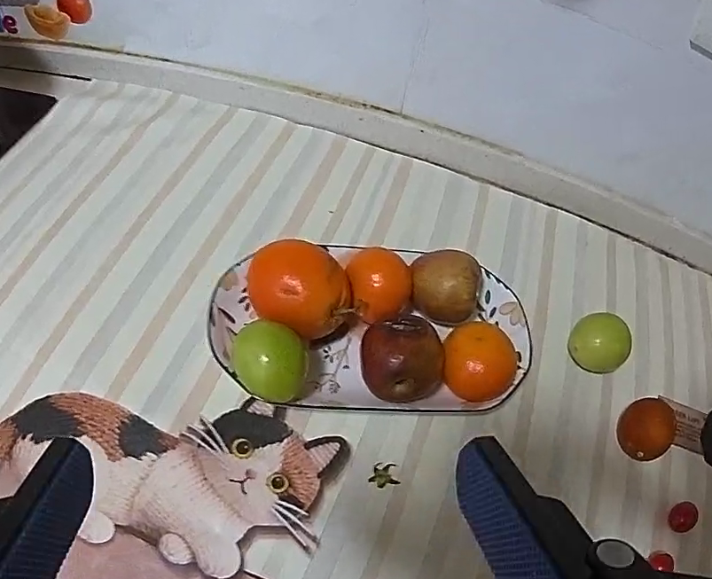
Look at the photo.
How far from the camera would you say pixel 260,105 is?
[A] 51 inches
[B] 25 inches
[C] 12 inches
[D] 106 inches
B
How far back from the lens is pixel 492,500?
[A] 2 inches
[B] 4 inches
B
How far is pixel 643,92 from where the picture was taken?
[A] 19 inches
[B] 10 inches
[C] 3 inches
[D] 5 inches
A
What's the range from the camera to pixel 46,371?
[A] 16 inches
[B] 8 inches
A
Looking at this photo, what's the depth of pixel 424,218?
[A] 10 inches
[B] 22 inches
B
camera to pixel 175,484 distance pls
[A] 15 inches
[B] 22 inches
A
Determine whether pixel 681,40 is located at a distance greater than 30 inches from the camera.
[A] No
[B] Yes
A
